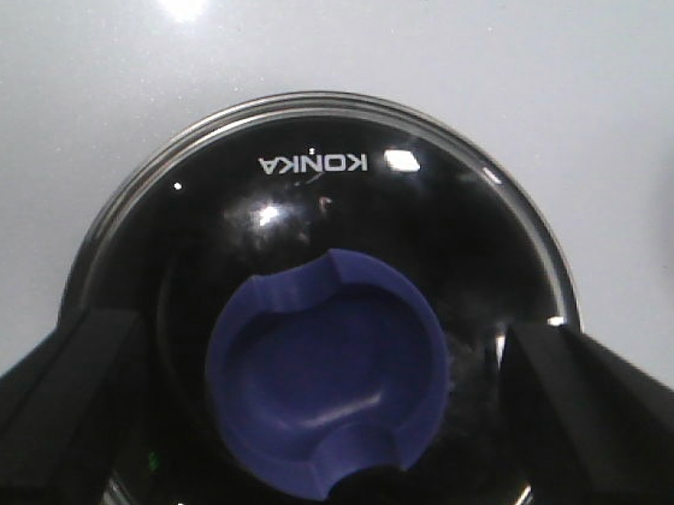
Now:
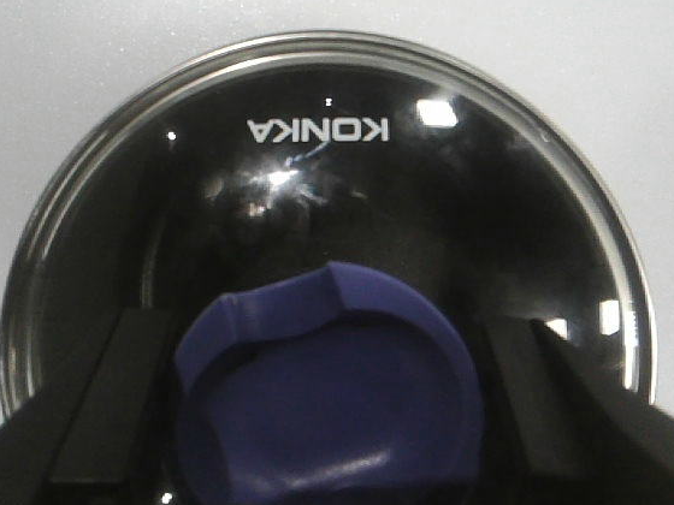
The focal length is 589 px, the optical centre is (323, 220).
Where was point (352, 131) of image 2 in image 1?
[339, 164]
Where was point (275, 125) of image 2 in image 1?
[279, 161]
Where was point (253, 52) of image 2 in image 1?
[257, 109]
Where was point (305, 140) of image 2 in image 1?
[303, 171]
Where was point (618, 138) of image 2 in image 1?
[555, 174]
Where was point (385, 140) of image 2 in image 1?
[365, 170]
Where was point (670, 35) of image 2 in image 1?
[591, 89]
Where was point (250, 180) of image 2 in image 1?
[263, 202]
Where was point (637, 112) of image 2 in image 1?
[569, 152]
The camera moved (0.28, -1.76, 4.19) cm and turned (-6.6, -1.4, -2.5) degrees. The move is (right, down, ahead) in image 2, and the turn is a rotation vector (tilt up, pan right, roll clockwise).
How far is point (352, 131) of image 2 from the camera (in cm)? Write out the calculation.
In image 1: (339, 164)
Lens distortion: small
Corrected for the turn = (339, 164) rotated by (6.6, 1.4, 2.5) degrees = (358, 95)
Disparity in y = 95 - 131 = -36 px
Pixels from centre = 95 - 220 = -125 px
Depth = (focal length * move down - pixels from centre * move ahead) / disparity = (589 * (-1.76) - (-125) * 4.19) / (-36) = (-1036.64 - (-523.75)) / (-36) = -512.89 / (-36) = 14.2 cm
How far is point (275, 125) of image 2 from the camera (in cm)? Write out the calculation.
In image 1: (279, 161)
Lens distortion: small
Corrected for the turn = (279, 161) rotated by (6.6, 1.4, 2.5) degrees = (297, 90)
Disparity in y = 90 - 125 = -35 px
Pixels from centre = 90 - 220 = -130 px
Depth = (focal length * move down - pixels from centre * move ahead) / disparity = (589 * (-1.76) - (-130) * 4.19) / (-35) = (-1036.64 - (-544.7)) / (-35) = -491.94 / (-35) = 14.1 cm
